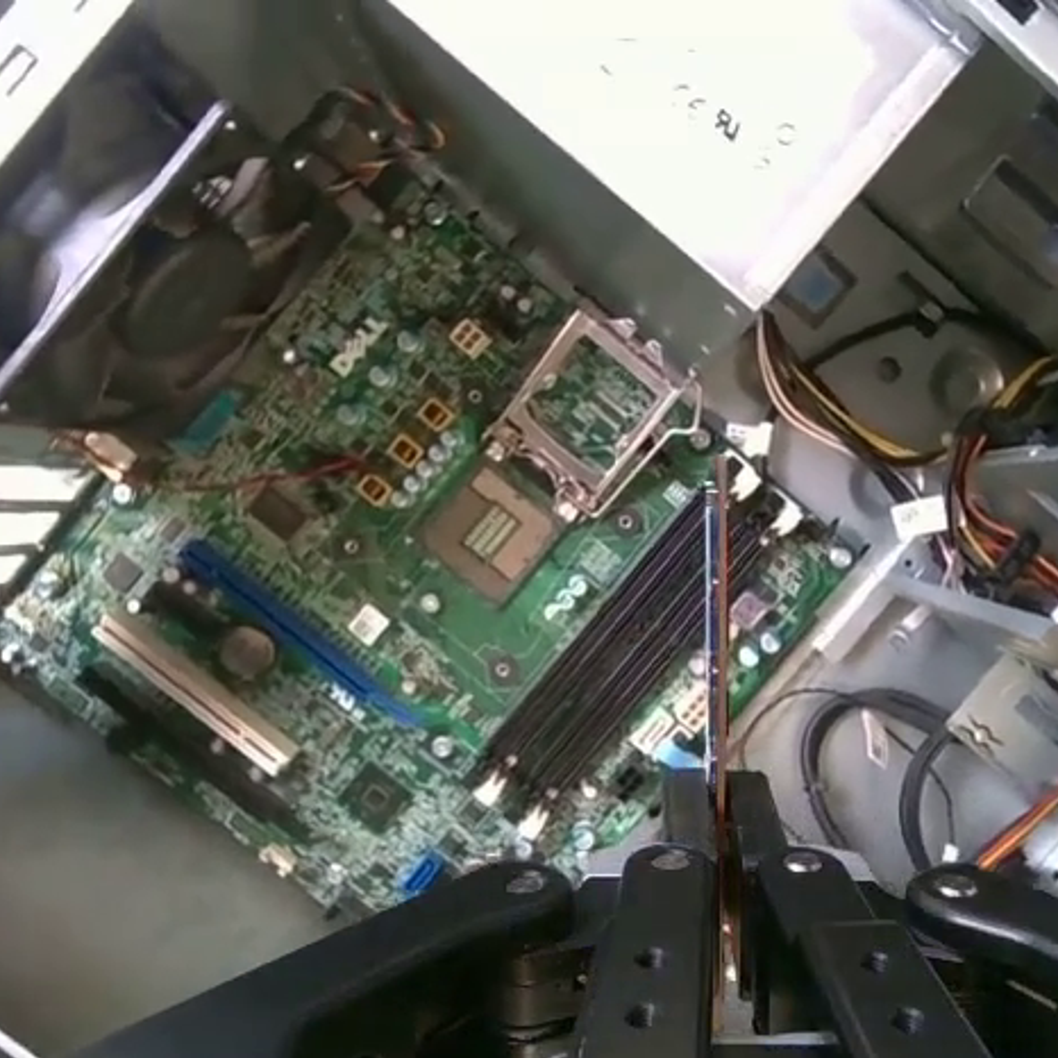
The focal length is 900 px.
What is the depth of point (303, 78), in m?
0.254
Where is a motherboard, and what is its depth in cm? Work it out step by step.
Position in the image: (387, 623)
Edge pixels: (235, 837), (621, 328)
Apparent size = √((621 - 235)² + (837 - 328)²) = 639 px
Real size ≈ 24.7 cm
Distance from the camera = focal length · real size / apparent size = 900 · 24.7 / 639 = 34.8 cm
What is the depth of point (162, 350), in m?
0.247
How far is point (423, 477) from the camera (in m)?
0.343
